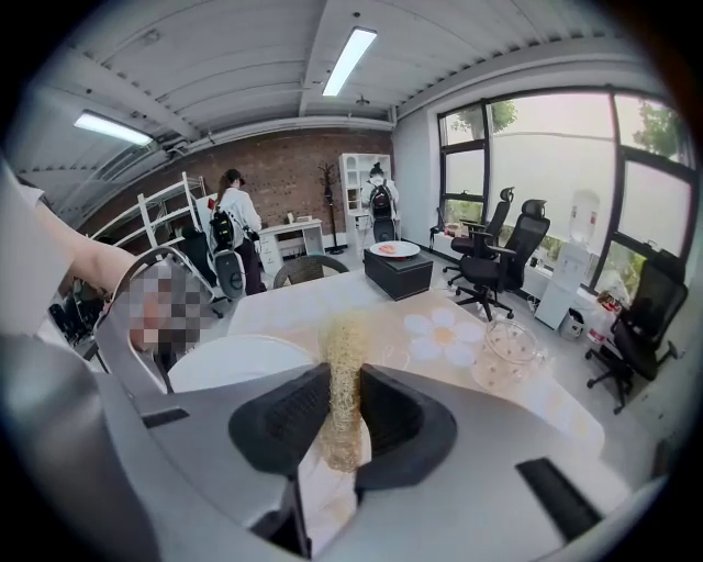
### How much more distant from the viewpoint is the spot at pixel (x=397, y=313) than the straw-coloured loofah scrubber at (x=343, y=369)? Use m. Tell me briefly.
The spot at pixel (x=397, y=313) is 0.30 meters farther back.

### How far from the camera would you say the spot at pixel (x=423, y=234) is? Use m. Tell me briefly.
It's about 2.94 meters away.

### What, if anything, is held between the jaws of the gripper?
A yellowish, rough-textured cylindrical object

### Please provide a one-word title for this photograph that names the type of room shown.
Office

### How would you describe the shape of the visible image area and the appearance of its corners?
The scene appears within a rounded fisheye view, and the corners of the frame are dark.

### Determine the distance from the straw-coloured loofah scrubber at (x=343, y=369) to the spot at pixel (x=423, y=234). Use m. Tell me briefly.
Roughly 3.36 meters in a straight line.

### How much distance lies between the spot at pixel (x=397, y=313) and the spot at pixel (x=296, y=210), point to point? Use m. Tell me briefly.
That's roughly 3.28 meters.

